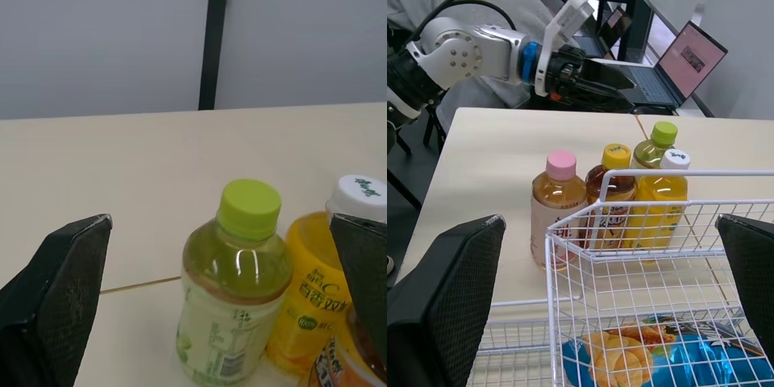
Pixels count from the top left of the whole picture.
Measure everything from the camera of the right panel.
### Give the 3D distance separating the laptop at pixel [693, 56] and the spot at [444, 174]. Answer in m. Answer in a sentence.
I'd say 1.032 m.

### Report the depth value at the laptop at pixel [693, 56]. Answer in m. Tell me briefly.
1.168 m or so.

### Estimate the distance that separates the spot at [453, 73] and the spot at [699, 73]. Answer in m. Answer in a sentence.
They're about 0.989 m apart.

### How far is the spot at [574, 68] away from the spot at [697, 49] (m)? Tell me briefly.
Approximately 0.983 m.

### Taking the spot at [453, 73] as the reference, how far behind it is the spot at [697, 49] in depth (m)? Tell me briefly.
Around 0.801 m deeper.

### I need to know if the spot at [574, 68] is closer than 0.5 m to the camera. (Y/N)
Y

### Depth to the spot at [631, 185], please. Answer in m. Answer in a sentence.
The depth is 0.359 m.

